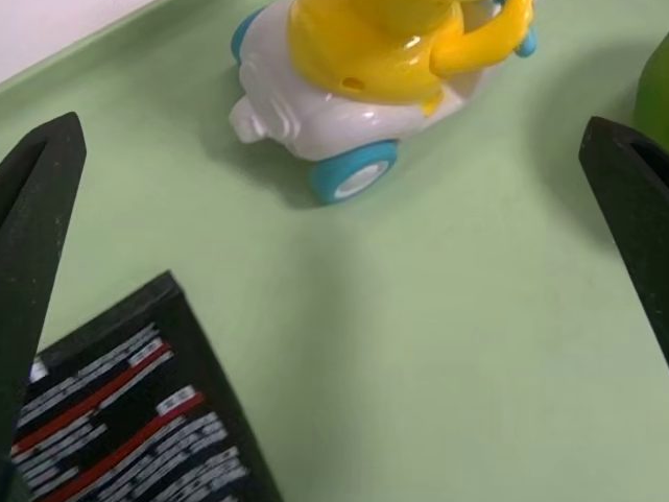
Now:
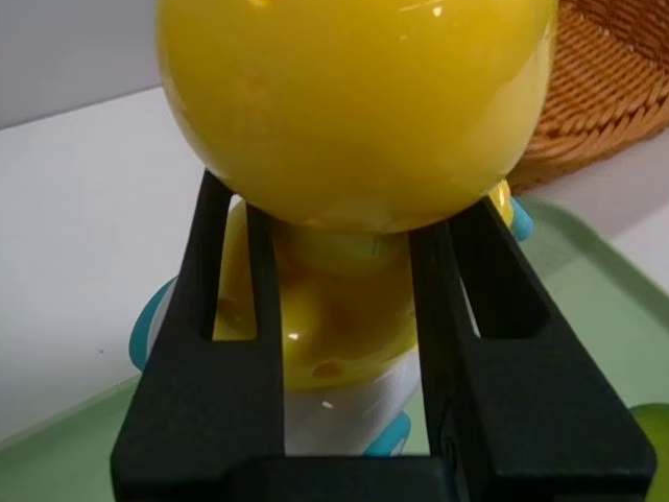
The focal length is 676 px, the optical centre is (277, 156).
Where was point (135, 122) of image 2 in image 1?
out of view
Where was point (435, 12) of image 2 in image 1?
moved
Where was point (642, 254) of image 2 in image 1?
out of view
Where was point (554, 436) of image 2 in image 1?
on the gripper
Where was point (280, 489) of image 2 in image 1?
on the gripper
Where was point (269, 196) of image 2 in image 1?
on the gripper
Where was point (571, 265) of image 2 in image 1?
out of view
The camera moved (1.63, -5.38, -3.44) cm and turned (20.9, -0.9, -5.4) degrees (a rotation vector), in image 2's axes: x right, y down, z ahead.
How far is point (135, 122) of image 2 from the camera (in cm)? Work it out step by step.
Match in image 1: out of view, so can't triangulate
Estimated depth ≈ 37.3 cm
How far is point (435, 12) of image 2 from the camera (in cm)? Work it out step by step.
Match in image 1: it moved, so can't triangulate
Estimated depth ≈ 6.3 cm
